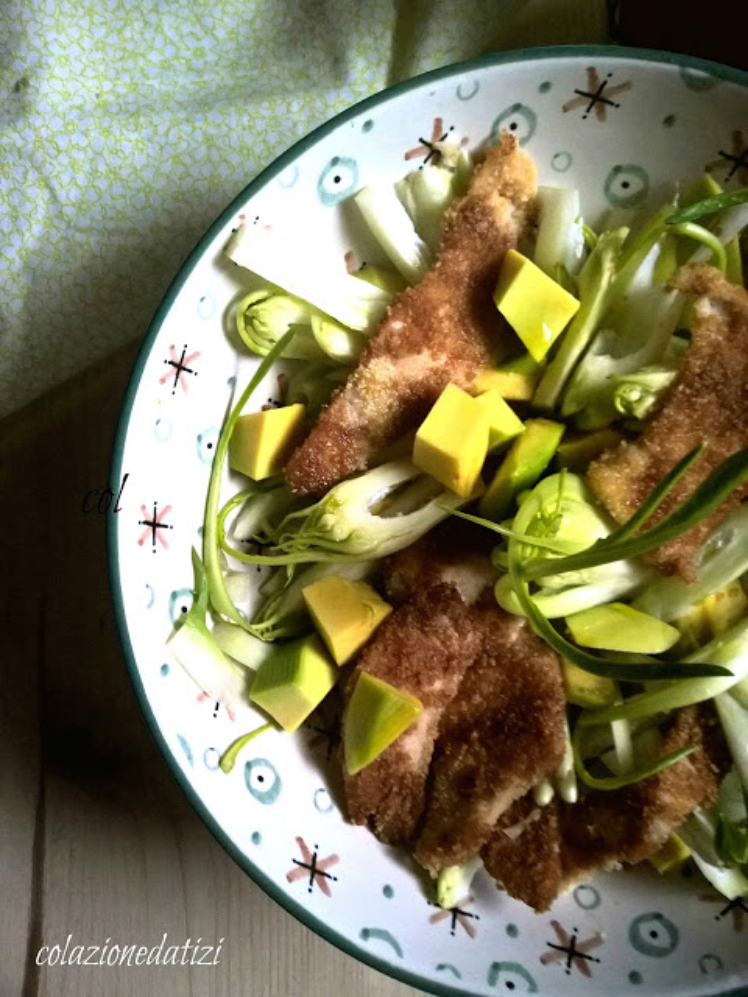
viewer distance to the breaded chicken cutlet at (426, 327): 38.7 centimeters.
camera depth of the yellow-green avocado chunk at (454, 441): 36.9 centimeters.
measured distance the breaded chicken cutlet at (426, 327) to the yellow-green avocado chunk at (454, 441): 3.8 centimeters.
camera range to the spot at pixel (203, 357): 39.7 centimeters.
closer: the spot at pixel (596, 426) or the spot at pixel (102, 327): The spot at pixel (596, 426).
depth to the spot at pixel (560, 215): 38.8 centimeters.
